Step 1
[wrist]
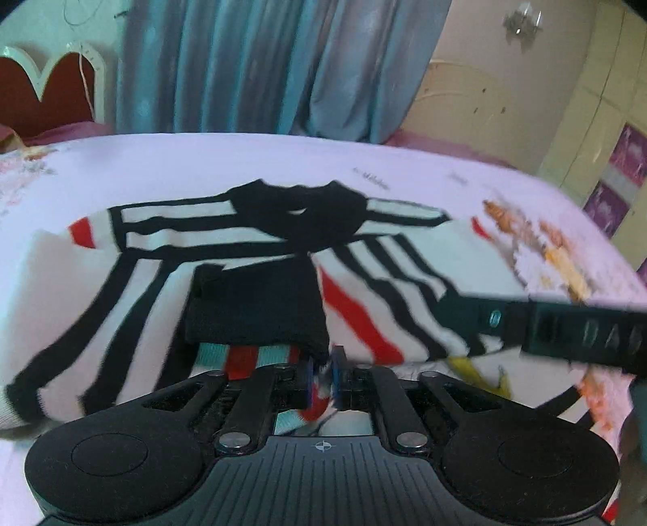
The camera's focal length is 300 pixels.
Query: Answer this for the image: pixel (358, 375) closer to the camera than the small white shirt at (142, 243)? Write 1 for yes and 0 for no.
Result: 1
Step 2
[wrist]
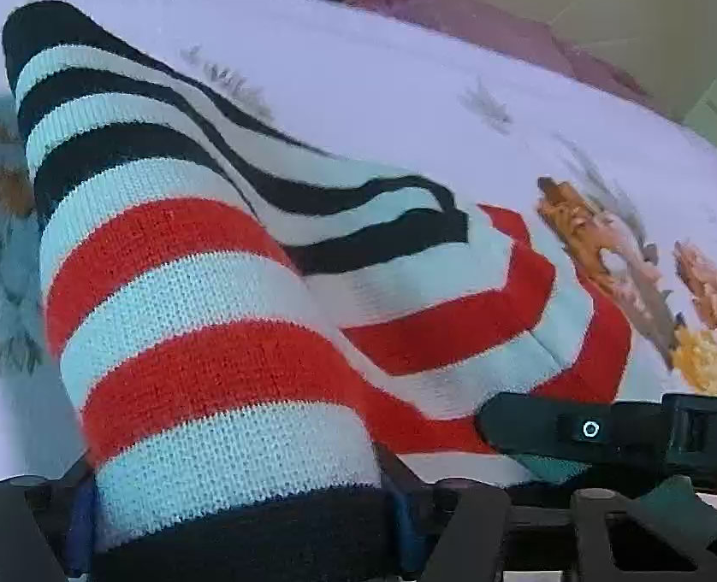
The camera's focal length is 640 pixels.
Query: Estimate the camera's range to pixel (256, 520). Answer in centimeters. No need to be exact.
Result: 11
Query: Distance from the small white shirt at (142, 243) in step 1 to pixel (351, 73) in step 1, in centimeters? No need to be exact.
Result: 134
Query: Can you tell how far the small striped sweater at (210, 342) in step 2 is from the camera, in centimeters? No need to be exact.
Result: 12
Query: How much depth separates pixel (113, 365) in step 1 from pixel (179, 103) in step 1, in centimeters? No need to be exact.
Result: 94
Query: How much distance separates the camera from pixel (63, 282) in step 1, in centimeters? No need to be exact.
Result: 16
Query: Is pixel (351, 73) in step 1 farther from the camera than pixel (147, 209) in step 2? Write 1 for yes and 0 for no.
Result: 1
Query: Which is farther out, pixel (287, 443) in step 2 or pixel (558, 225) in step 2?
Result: pixel (558, 225) in step 2
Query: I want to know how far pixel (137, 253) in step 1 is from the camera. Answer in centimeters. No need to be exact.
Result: 20
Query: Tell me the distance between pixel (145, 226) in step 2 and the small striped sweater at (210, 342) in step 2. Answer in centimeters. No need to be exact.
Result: 3
